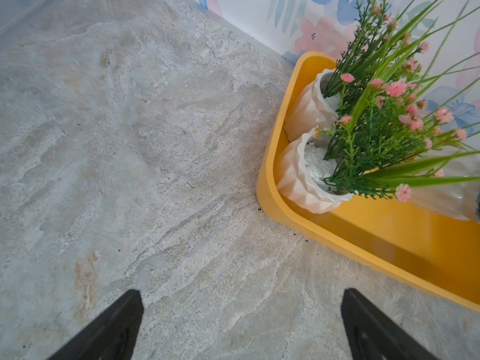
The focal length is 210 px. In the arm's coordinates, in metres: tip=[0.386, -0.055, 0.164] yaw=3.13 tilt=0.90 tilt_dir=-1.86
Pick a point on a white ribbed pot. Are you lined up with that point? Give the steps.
White ribbed pot: at (297, 186)
Where the gripper would land, going straight down: (198, 281)
Error right in the image ~ 0.090 m
Error up in the image ~ 0.088 m
Image right, in the arm's axes = (cos(yaw), sin(yaw)) = (cos(3.13), sin(3.13)) = (-1.000, 0.012)
Image up, in the arm's axes = (-sin(yaw), cos(yaw)) = (-0.012, -1.000)
Move = error right * image right + error up * image up = 0.090 * (-1.000, 0.012) + 0.088 * (-0.012, -1.000) = (-0.091, -0.087) m
New position = tip + move = (0.386, -0.055) + (-0.091, -0.087) = (0.295, -0.142) m
Distance to move = sqrt((-0.091)**2 + (-0.087)**2) = 0.126 m
Lined up (within 0.02 m)? 0.126 >= 0.02, so no
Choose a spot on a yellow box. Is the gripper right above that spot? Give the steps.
Yellow box: at (432, 251)
Where the gripper would land, going straight down: (198, 281)
Error right in the image ~ 0.376 m
Error up in the image ~ 0.036 m
Image right, in the arm's axes = (cos(yaw), sin(yaw)) = (cos(3.13), sin(3.13)) = (-1.000, 0.012)
Image up, in the arm's axes = (-sin(yaw), cos(yaw)) = (-0.012, -1.000)
Move = error right * image right + error up * image up = 0.376 * (-1.000, 0.012) + 0.036 * (-0.012, -1.000) = (-0.376, -0.031) m
New position = tip + move = (0.386, -0.055) + (-0.376, -0.031) = (0.010, -0.086) m
Distance to move = sqrt((-0.376)**2 + (-0.031)**2) = 0.377 m
Lined up (within 0.02 m)? 0.377 >= 0.02, so no
